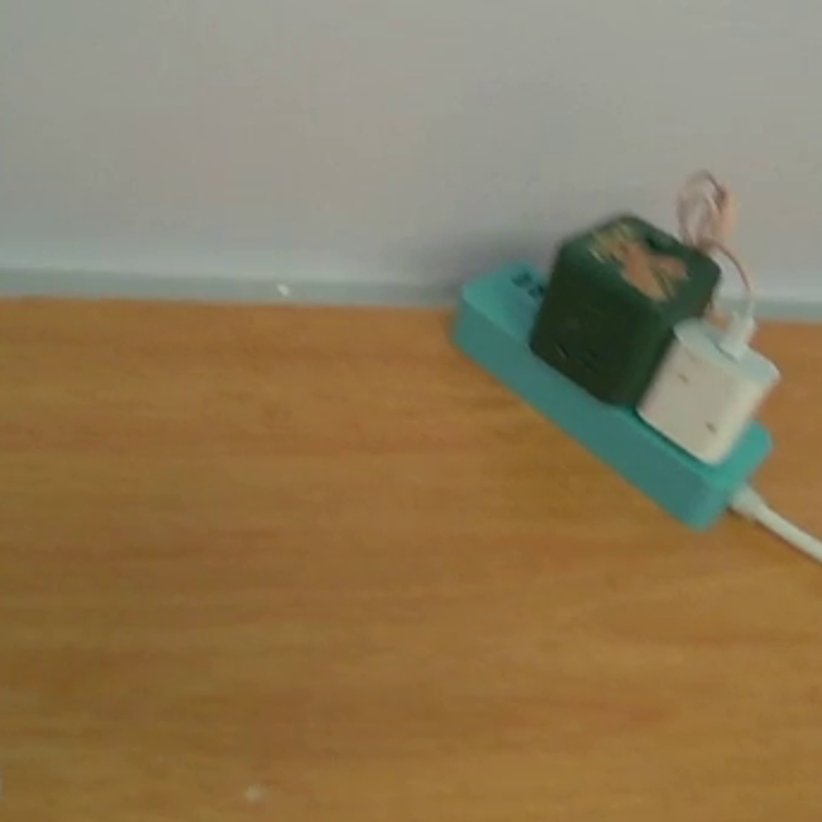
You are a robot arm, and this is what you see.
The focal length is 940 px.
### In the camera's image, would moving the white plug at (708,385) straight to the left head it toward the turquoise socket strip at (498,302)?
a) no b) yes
b)

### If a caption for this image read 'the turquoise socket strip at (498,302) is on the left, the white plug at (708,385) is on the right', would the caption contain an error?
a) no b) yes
a)

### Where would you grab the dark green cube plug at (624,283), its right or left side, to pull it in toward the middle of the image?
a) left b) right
a)

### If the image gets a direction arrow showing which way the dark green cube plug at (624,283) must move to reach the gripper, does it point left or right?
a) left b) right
a)

